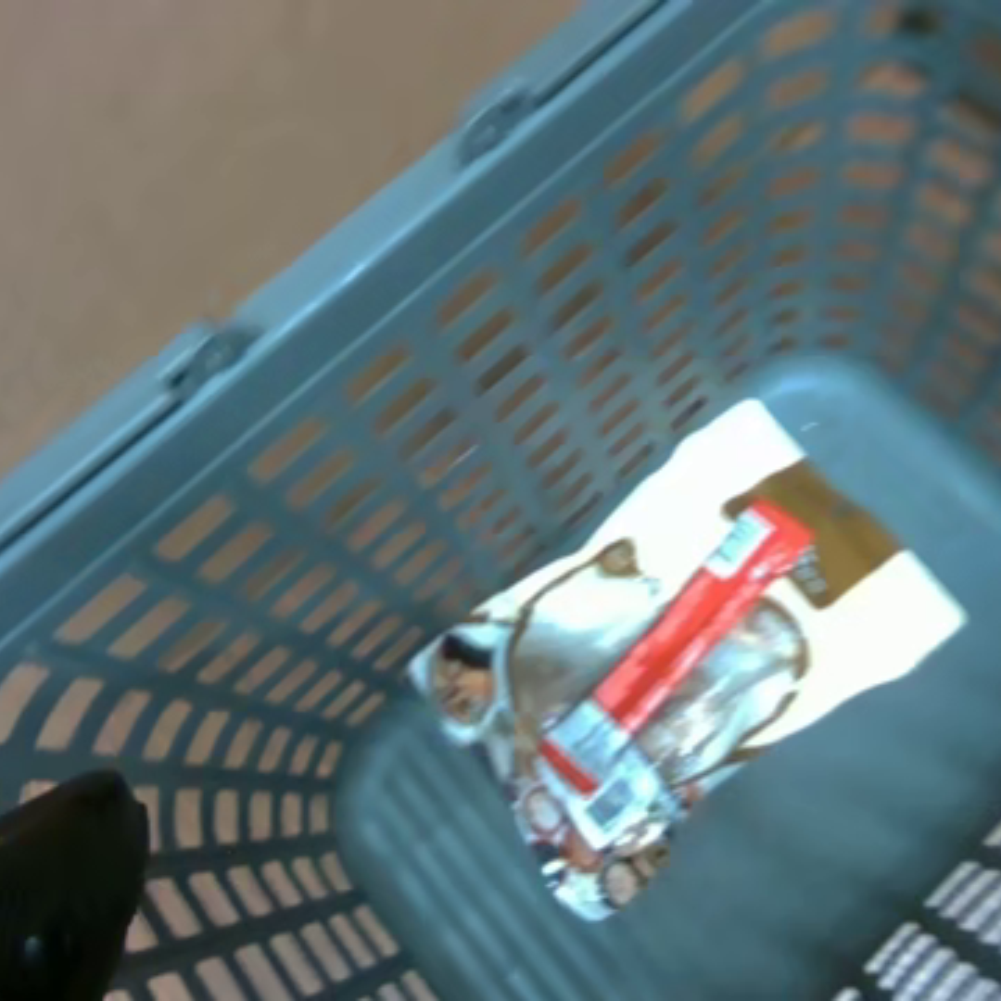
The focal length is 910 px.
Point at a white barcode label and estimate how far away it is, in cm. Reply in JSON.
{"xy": [749, 532], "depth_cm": 42.7}
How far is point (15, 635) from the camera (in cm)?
25.1
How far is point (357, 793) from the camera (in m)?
0.440
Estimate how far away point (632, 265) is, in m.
0.333
